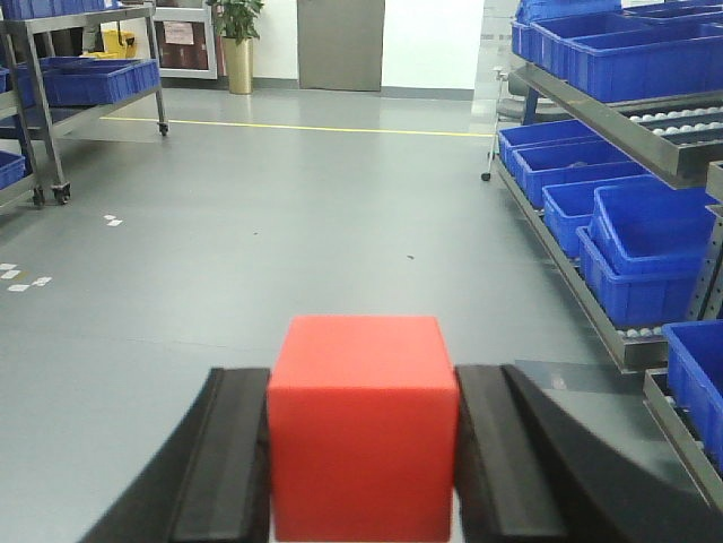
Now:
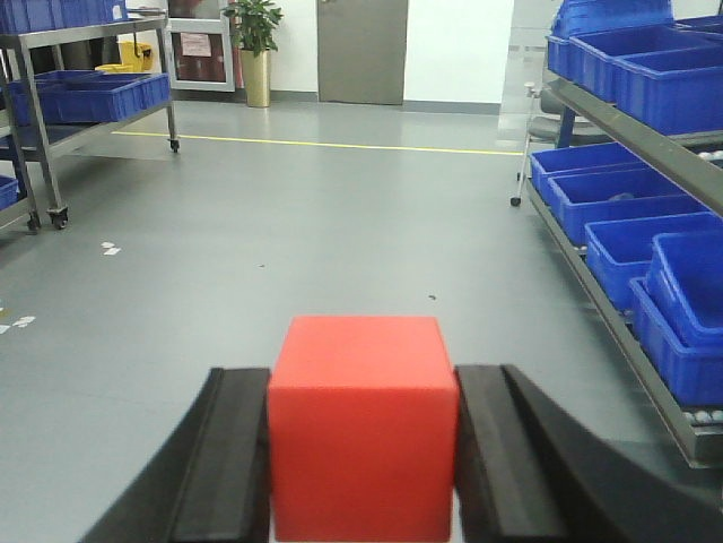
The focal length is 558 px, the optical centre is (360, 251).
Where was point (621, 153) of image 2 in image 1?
[579, 128]
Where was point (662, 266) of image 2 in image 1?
[601, 213]
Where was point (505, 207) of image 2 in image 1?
[476, 182]
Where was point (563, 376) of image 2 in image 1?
[523, 316]
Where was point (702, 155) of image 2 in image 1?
[632, 118]
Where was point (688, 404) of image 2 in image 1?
[620, 323]
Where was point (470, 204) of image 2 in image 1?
[444, 179]
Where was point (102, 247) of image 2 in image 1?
[104, 219]
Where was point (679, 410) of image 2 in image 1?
[614, 329]
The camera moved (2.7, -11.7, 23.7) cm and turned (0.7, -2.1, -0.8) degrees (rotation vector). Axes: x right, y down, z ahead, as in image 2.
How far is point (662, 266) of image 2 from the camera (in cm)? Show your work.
In image 1: (601, 213)
Lens distortion: small
Without the rotation = (601, 213) rotated by (-0.7, 2.1, 0.8) degrees = (626, 223)
Shift in y = 223 − 266 = -43 px
Pixels from centre = 223 − 251 = -28 px
Depth = (focal length × move down − pixels from centre × move ahead) / shift = (558 × (-11.7) − (-28) × 23.7) / (-43) = (-6528.6 − (-663.6)) / (-43) = -5865 / (-43) = 136.4 cm
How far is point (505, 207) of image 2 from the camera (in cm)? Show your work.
In image 1: (476, 182)
Lens distortion: small
Without the rotation = (476, 182) rotated by (-0.7, 2.1, 0.8) degrees = (498, 190)
Shift in y = 190 − 207 = -17 px
Pixels from centre = 190 − 251 = -61 px
Depth = (focal length × move down − pixels from centre × move ahead) / shift = (558 × (-11.7) − (-61) × 23.7) / (-17) = (-6528.6 − (-1445.7)) / (-17) = -5082.9 / (-17) = 299.0 cm
